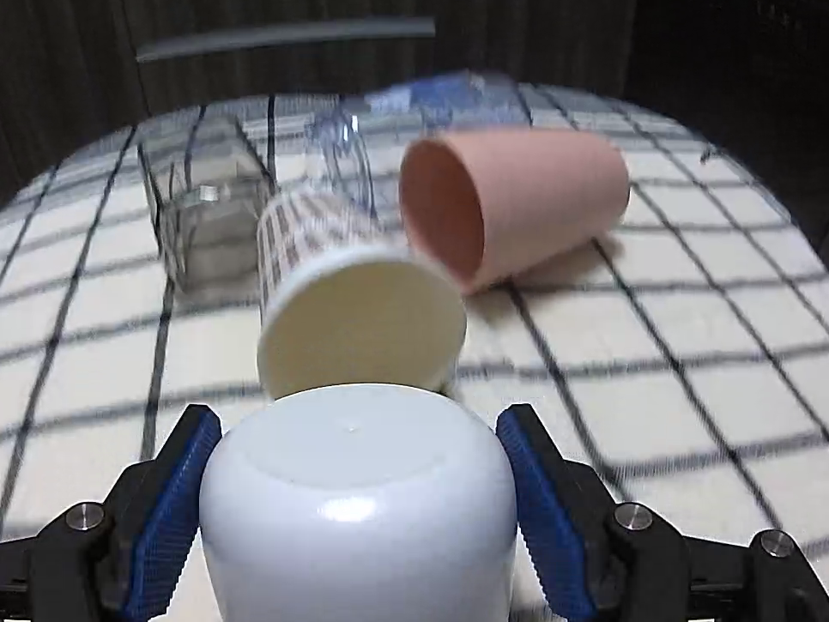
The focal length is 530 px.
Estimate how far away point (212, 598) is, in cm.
14.1
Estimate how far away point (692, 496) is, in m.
0.155
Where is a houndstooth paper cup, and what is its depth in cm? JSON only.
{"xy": [352, 306], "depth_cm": 16.4}
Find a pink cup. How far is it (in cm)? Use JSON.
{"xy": [494, 202], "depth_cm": 20.3}
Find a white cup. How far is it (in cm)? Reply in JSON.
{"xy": [356, 512], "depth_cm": 7.7}
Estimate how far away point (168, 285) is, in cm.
26.1
